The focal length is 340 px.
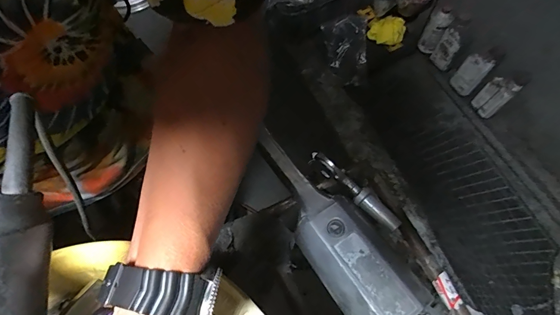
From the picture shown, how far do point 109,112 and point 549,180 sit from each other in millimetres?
1426

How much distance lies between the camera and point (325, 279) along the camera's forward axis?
0.409m

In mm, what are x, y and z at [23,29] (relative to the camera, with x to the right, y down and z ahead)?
(-160, -80, 205)

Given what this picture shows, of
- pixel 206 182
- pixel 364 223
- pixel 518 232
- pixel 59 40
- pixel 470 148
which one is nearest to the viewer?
pixel 206 182

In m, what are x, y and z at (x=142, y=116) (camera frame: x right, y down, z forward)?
(-0.192, -0.057, 0.465)

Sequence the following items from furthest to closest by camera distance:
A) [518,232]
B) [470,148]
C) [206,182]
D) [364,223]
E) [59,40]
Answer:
[470,148] → [518,232] → [364,223] → [59,40] → [206,182]

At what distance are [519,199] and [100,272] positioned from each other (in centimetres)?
129.0

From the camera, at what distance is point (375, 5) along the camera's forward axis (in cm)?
134.5

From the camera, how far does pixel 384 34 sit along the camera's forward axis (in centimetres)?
136.4

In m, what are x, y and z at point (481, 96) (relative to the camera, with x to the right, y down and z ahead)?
(0.737, -0.224, 1.234)

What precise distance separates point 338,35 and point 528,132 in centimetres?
77.4

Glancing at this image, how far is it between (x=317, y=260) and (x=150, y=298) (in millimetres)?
268

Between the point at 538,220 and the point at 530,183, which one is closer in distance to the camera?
the point at 538,220

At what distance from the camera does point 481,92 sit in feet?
4.008

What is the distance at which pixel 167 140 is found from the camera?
218mm

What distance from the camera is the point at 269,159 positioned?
484 millimetres

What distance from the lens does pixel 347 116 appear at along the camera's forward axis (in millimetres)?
1320

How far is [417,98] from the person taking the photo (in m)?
1.367

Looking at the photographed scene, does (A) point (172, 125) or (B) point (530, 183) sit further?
(B) point (530, 183)

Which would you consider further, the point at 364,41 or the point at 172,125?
the point at 364,41

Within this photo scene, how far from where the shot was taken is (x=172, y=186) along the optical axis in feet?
0.655

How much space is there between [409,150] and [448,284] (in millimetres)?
989

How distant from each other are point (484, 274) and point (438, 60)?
800 mm
